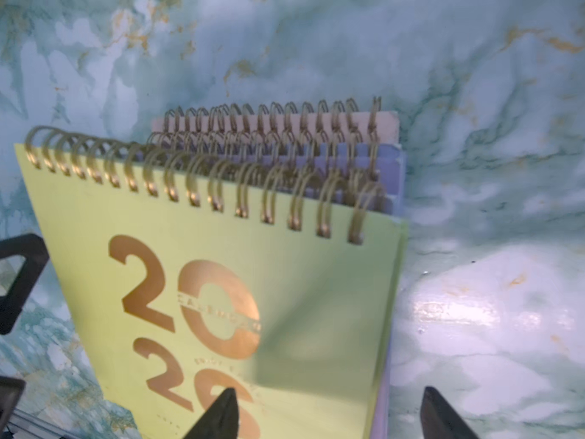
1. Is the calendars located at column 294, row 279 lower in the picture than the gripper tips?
No.
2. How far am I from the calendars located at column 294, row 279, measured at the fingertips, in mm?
Close to 45 millimeters.
